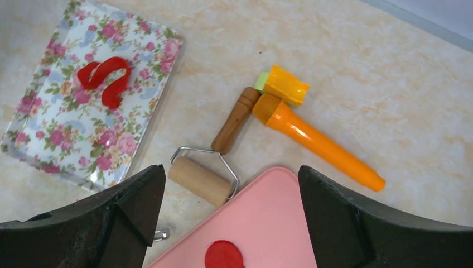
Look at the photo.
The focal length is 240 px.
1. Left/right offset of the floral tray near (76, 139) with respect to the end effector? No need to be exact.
10 inches left.
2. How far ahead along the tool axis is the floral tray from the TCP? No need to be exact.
7 inches.
